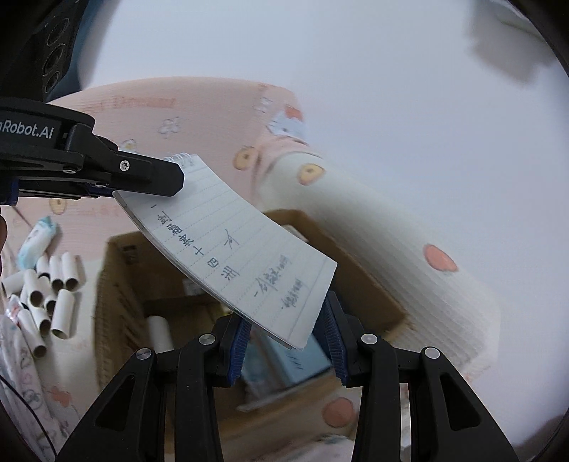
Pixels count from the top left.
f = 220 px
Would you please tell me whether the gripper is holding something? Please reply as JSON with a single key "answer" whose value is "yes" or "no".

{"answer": "yes"}

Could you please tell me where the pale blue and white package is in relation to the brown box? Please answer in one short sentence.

The pale blue and white package is inside the brown box.

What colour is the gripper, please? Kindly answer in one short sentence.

The gripper is black.

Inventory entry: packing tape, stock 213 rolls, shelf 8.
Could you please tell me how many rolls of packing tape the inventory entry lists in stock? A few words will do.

213 rolls

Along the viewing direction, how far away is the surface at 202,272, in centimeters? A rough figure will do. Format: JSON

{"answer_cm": 10}

